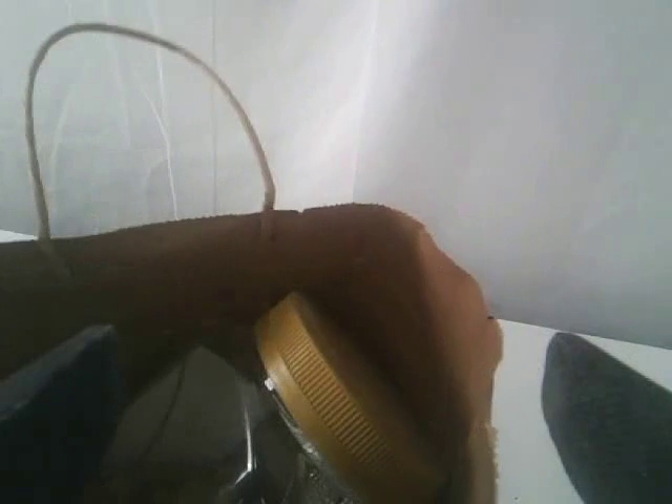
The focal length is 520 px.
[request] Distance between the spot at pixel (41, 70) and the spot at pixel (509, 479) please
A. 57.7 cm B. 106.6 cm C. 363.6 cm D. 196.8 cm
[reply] A. 57.7 cm
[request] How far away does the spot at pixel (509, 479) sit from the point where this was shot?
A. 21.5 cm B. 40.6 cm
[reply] B. 40.6 cm
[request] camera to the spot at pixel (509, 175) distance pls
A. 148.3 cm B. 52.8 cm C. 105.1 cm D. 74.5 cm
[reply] B. 52.8 cm
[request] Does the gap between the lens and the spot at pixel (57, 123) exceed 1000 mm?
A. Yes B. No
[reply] B. No
